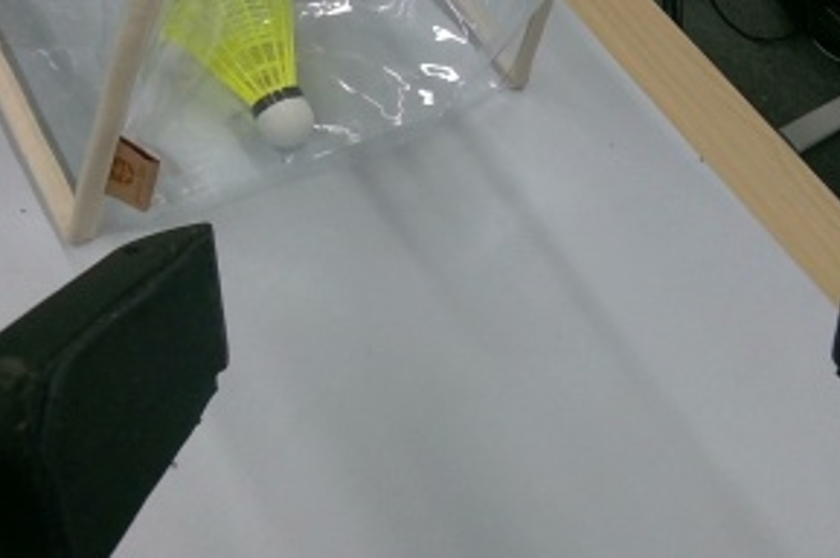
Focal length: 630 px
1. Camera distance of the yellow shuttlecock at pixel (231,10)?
around 29.7 centimetres
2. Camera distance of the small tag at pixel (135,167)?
around 24.8 centimetres
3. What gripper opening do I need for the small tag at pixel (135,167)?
around 1.9 centimetres
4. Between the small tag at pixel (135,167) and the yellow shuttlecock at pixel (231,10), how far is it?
around 9.4 centimetres
